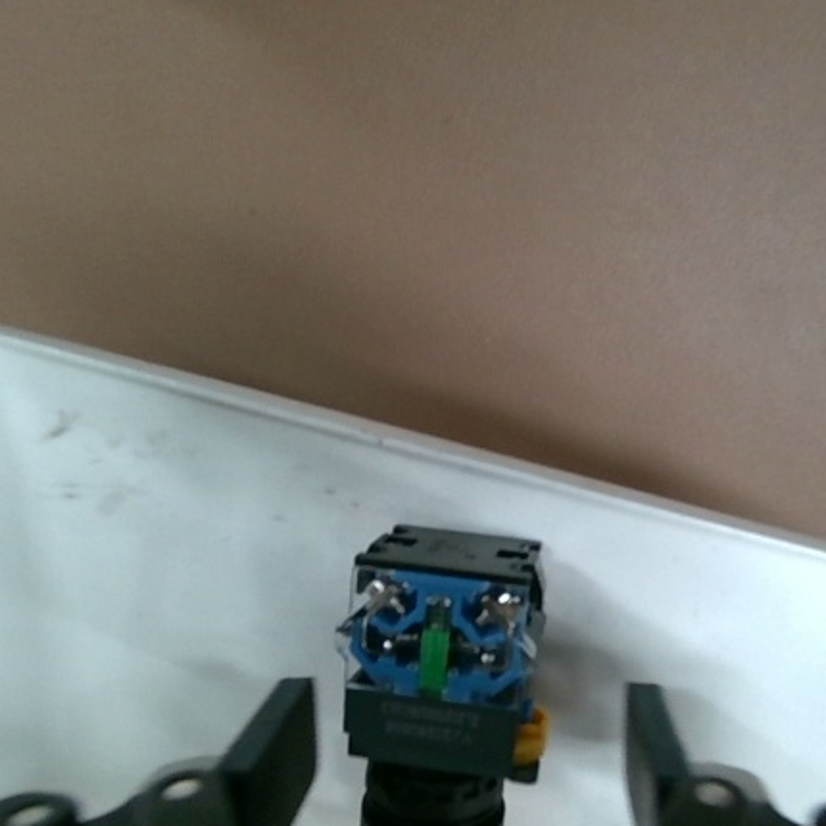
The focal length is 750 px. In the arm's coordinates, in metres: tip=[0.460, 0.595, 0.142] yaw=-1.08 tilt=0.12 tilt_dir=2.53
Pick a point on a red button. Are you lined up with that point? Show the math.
Red button: pixel (444, 698)
Spot straight below the gripper: (474, 713)
Gap right in the picture ≈ -0.003 m
Gap up in the picture ≈ 0.011 m
Picture right, in the arm's axes = (cos(yaw), sin(yaw)) = (cos(-1.08), sin(-1.08)) = (0.471, -0.882)
Picture up, in the arm's axes = (-sin(yaw), cos(yaw)) = (0.882, 0.471)
Move = gap right × picture right + gap up × picture up = -0.003 × (0.471, -0.882) + 0.011 × (0.882, 0.471) = (0.008, 0.008) m
New position = tip + move = (0.460, 0.595) + (0.008, 0.008) = (0.468, 0.603) m
Length of the move = √(0.008² + 0.008²) = 0.011 m
Lined up (within 0.02 m)? 0.011 < 0.02, so yes
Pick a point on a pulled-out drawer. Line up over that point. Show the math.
Pulled-out drawer: pixel (133, 558)
Spot straight below the gripper: (474, 713)
Gap right in the picture ≈ -0.090 m
Gap up in the picture ≈ 0.027 m
Picture right, in the arm's axes = (cos(yaw), sin(yaw)) = (cos(-1.08), sin(-1.08)) = (0.471, -0.882)
Picture up, in the arm's axes = (-sin(yaw), cos(yaw)) = (0.882, 0.471)
Move = gap right × picture right + gap up × picture up = -0.090 × (0.471, -0.882) + 0.027 × (0.882, 0.471) = (-0.019, 0.092) m
New position = tip + move = (0.460, 0.595) + (-0.019, 0.092) = (0.441, 0.687) m
Length of the move = √((-0.019)² + 0.092²) = 0.094 m
Lined up before the move (within 0.02 m)? 0.094 ≥ 0.02, so no
